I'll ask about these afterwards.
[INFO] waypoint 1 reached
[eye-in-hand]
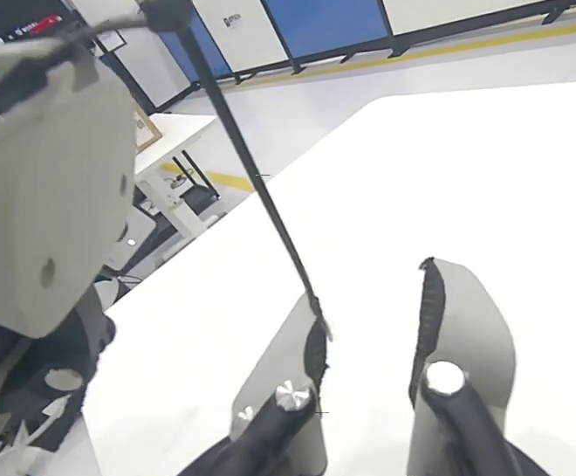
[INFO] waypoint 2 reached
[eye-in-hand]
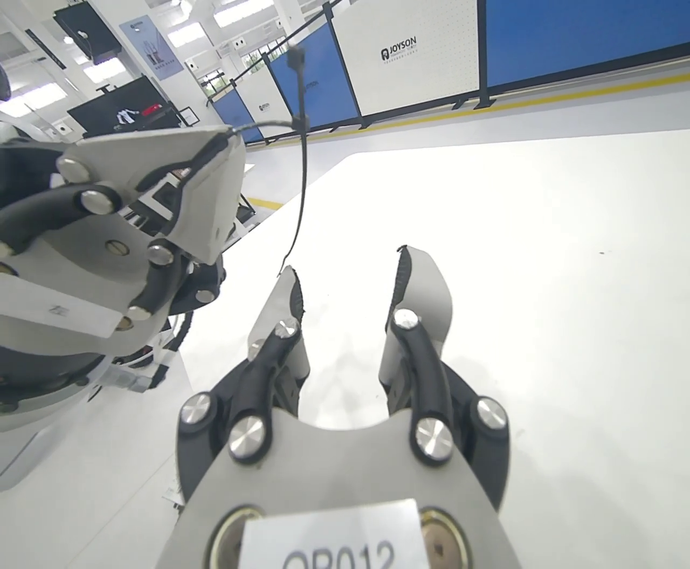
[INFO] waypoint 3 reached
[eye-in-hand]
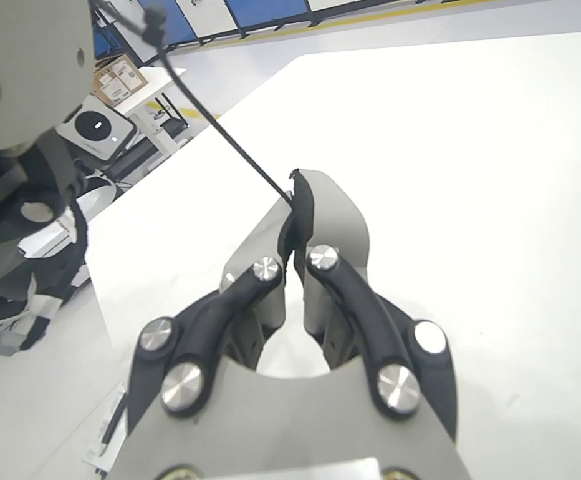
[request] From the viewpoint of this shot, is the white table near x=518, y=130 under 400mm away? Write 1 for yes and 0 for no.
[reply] 1
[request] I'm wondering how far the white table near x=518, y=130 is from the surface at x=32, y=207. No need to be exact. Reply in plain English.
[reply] distance from the surface at x=32, y=207 to the white table near x=518, y=130 is roughly 346mm
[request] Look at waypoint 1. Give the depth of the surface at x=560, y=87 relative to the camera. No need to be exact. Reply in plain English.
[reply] The surface at x=560, y=87 appears at a camera distance of 398mm.
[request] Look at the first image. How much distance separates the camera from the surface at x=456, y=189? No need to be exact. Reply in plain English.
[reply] From where the picture was taken, the surface at x=456, y=189 is about 358mm away.
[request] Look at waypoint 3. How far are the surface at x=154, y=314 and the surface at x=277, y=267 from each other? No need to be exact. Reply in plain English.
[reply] distance from the surface at x=154, y=314 to the surface at x=277, y=267 is roughly 260mm
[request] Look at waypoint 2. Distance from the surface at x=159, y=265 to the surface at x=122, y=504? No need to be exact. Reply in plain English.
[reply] Going straight from the surface at x=122, y=504 to the surface at x=159, y=265 covers 1417mm.
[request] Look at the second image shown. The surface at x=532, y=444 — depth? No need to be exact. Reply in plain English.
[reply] In camera coordinates, the surface at x=532, y=444 has a depth of 154mm.
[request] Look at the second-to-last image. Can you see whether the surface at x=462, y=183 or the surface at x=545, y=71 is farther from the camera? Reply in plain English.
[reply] From the camera's viewpoint, the farther of the surface at x=462, y=183 and the surface at x=545, y=71 is the surface at x=545, y=71.
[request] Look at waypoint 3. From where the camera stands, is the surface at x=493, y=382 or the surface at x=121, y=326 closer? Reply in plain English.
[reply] Between the surface at x=121, y=326 and the surface at x=493, y=382, the nearer to the camera turns out to be the surface at x=493, y=382.
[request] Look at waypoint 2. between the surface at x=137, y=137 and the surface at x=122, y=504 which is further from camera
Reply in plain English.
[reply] Of the two, the surface at x=137, y=137 and the surface at x=122, y=504, the farther is the surface at x=122, y=504.
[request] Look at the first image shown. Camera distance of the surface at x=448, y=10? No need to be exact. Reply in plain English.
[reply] The scene depth at the surface at x=448, y=10 is 2400mm.
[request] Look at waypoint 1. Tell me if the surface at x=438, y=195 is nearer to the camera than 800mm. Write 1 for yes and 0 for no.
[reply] 1
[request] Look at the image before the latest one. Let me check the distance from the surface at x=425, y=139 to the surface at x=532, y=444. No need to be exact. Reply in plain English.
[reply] The direct distance between the surface at x=425, y=139 and the surface at x=532, y=444 works out to 2171mm.
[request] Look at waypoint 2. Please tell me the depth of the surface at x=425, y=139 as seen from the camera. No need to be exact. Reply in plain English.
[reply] In camera coordinates, the surface at x=425, y=139 has a depth of 1927mm.
